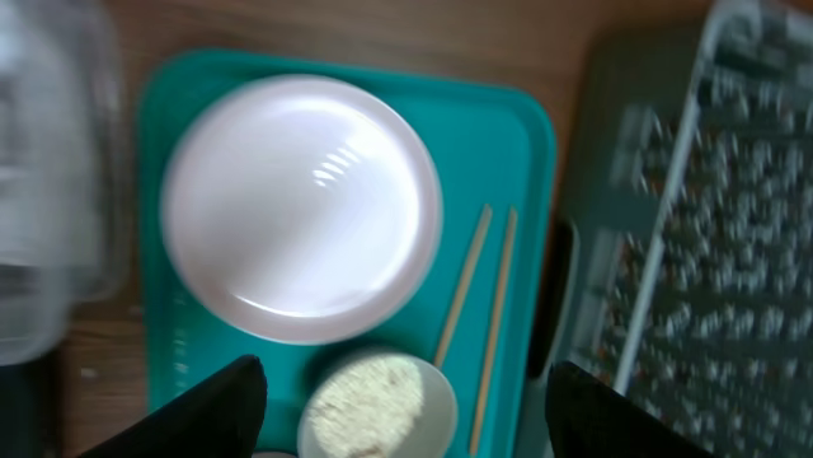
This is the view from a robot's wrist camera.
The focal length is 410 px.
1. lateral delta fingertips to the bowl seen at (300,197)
7.8cm left.
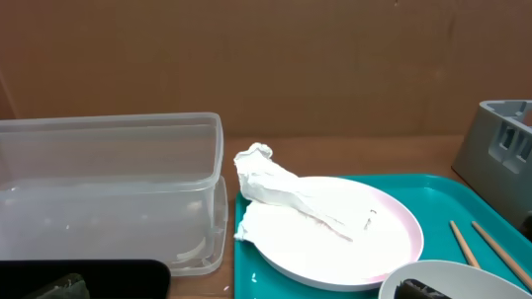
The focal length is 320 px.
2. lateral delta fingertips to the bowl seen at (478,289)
18.8cm right.
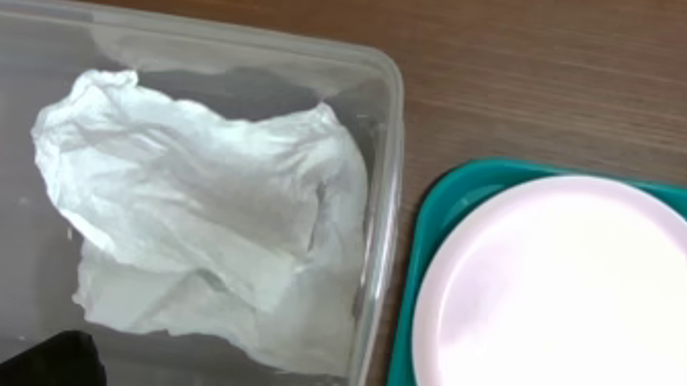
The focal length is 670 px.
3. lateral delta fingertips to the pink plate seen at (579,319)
9.2cm right.
